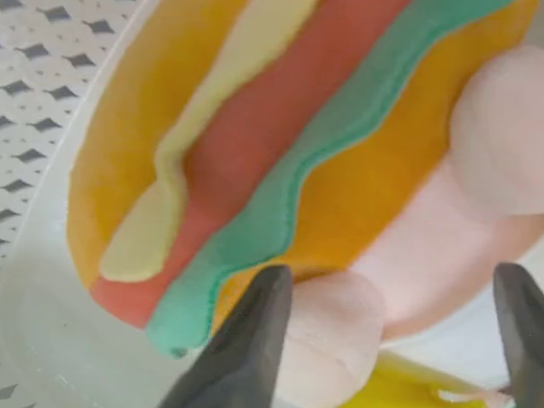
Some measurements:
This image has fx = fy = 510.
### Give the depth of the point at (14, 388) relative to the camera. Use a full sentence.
The distance between the lens and the point at (14, 388) is 23 cm.

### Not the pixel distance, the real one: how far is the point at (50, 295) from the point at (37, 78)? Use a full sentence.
Taking depth into account, the point at (50, 295) and the point at (37, 78) are 10 cm apart.

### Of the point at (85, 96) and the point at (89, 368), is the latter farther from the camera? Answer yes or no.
Yes.

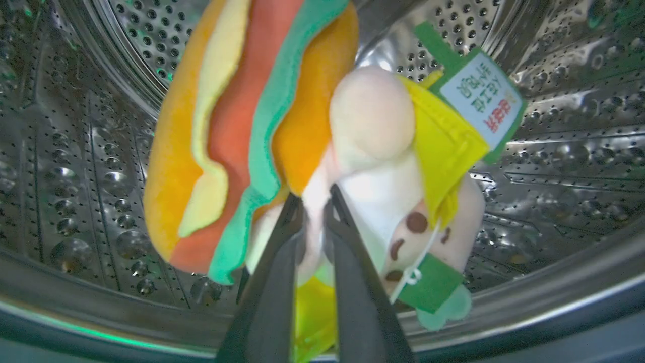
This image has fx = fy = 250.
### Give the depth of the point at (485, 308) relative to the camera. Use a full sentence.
The distance between the lens and the point at (485, 308) is 12 cm.

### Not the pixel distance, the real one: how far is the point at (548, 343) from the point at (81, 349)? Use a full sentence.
Taking depth into account, the point at (548, 343) and the point at (81, 349) are 20 cm apart.

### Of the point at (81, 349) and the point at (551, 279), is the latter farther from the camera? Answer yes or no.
Yes.

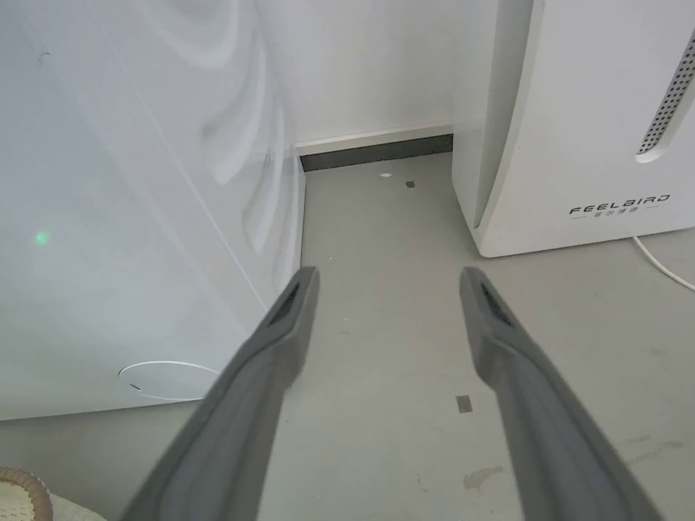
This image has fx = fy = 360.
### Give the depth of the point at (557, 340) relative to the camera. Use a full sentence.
The distance between the lens and the point at (557, 340) is 46 cm.

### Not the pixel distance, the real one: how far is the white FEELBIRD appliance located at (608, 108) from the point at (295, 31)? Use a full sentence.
Taking depth into account, the white FEELBIRD appliance located at (608, 108) and the point at (295, 31) are 52 cm apart.

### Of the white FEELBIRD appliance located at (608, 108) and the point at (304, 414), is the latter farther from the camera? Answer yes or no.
Yes.

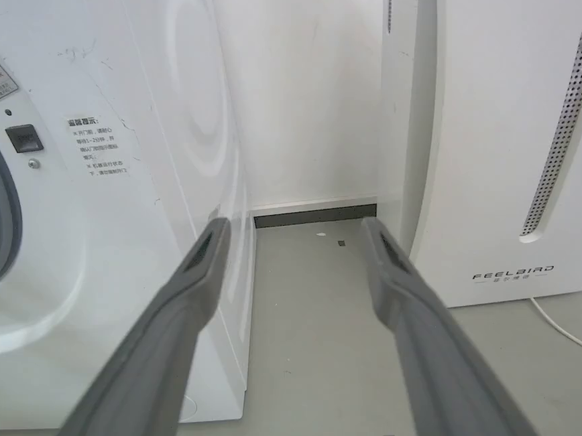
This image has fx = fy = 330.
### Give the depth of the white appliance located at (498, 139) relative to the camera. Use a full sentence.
The distance between the lens and the white appliance located at (498, 139) is 42 cm.

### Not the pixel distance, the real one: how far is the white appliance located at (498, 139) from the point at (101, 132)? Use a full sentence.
Taking depth into account, the white appliance located at (498, 139) and the point at (101, 132) are 45 cm apart.

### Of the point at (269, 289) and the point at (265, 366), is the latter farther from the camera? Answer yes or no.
No.

